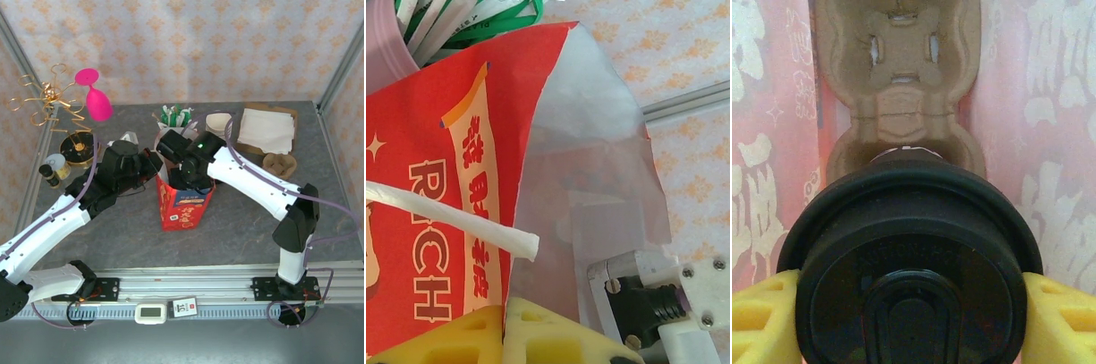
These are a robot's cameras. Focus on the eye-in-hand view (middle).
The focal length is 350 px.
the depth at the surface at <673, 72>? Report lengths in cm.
75.8 centimeters
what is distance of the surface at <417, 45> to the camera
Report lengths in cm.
22.2 centimeters
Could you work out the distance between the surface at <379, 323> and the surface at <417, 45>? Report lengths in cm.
17.5 centimeters
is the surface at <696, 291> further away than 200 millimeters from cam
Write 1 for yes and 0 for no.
0
